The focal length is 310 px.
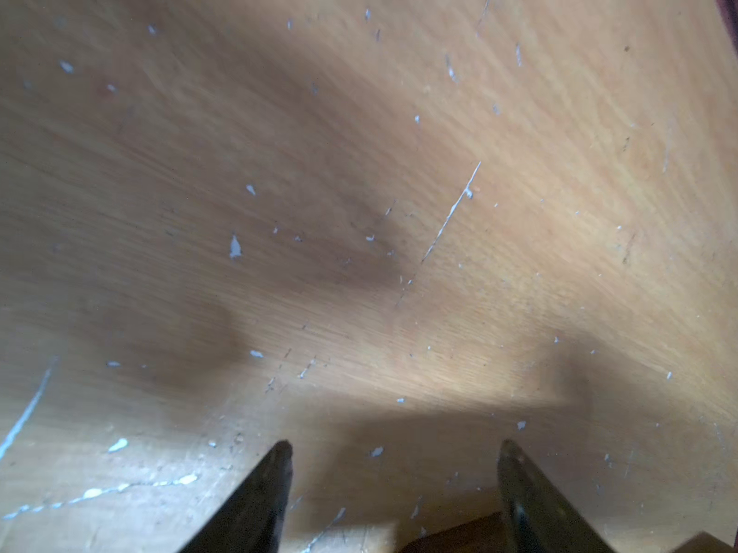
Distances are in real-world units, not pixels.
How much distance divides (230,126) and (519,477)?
14.1 cm

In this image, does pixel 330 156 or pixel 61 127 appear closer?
pixel 61 127

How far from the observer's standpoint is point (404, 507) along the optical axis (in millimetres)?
159

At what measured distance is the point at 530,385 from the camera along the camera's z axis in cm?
19.4

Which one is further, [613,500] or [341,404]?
[613,500]

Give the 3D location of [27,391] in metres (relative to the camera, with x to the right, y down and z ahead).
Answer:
(-0.102, 0.032, 0.099)

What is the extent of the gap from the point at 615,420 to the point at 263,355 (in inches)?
11.22

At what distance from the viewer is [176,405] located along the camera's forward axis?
11.5 centimetres

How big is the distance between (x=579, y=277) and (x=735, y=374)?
1.194ft

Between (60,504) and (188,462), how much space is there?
3.5cm

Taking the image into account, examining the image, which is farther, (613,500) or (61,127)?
(613,500)

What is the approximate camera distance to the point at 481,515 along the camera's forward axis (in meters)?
0.184

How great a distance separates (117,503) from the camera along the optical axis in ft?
0.359

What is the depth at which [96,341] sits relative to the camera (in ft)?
0.343

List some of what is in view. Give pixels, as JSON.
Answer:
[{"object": "stand", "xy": [457, 539]}]

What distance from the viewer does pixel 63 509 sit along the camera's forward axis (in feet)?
0.342

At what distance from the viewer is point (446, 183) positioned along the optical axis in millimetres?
157

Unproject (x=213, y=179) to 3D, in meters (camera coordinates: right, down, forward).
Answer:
(-0.055, -0.032, 0.115)
